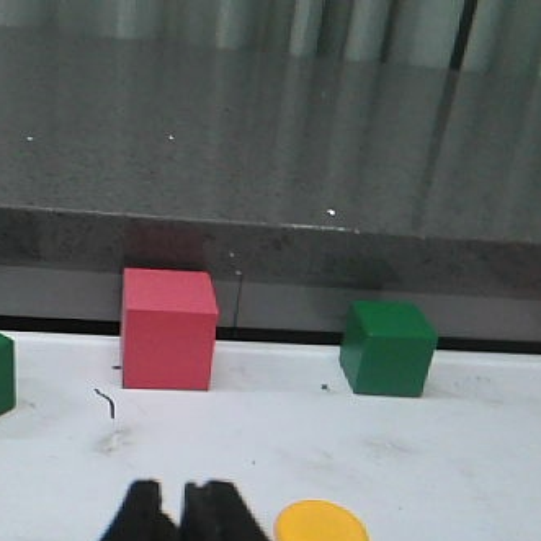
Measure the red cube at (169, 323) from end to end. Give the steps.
Actual size ≈ 7.9 cm
Opposite edges: (166, 388), (172, 272)
Size in the image = √((172 − 166)² + (388 − 272)²) = 116 px
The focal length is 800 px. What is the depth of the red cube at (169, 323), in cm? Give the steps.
Distance from the camera = focal length × actual size / size in the image = 800 × 7.9 / 116 = 54.5 cm
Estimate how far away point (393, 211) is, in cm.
60.6
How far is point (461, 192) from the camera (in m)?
0.664
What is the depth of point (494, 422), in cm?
54.5
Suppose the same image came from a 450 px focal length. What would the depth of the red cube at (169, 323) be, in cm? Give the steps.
Distance from the camera = focal length × actual size / size in the image = 450 × 7.9 / 116 = 30.6 cm
